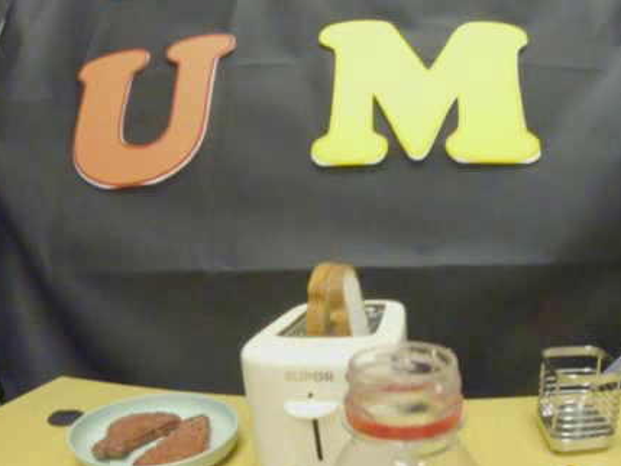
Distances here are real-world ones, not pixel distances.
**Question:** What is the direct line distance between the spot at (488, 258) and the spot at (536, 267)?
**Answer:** 71 millimetres.

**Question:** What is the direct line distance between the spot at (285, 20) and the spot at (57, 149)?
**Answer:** 510 millimetres.

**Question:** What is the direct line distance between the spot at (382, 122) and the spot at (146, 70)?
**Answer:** 471 millimetres.

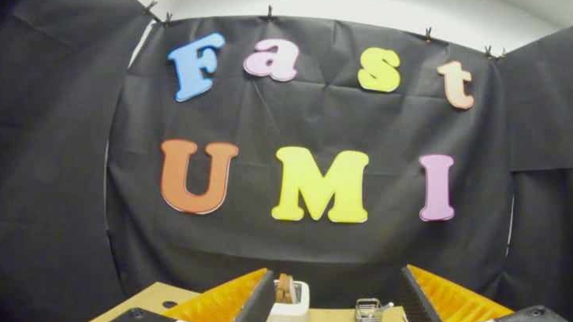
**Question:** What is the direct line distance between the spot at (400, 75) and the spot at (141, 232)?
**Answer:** 1362 millimetres.

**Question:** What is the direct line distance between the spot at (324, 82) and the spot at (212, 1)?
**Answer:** 1059 millimetres.

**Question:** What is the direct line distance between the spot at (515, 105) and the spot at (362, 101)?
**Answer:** 786 millimetres.

